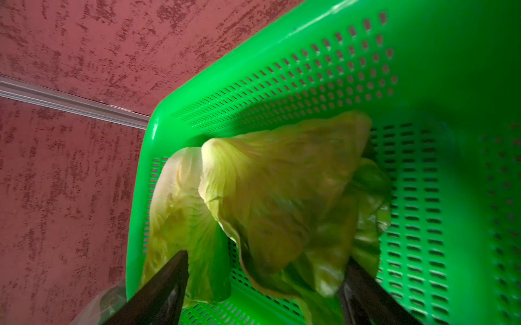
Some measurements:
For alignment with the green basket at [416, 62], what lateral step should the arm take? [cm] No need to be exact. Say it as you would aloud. Right nine centimetres.
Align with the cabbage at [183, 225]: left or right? Left.
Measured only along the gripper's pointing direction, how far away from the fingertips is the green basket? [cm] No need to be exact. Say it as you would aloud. Six centimetres.
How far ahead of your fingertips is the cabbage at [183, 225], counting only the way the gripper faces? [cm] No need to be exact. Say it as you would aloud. Eight centimetres.
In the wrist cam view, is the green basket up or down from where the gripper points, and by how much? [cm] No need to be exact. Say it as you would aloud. Up nine centimetres.
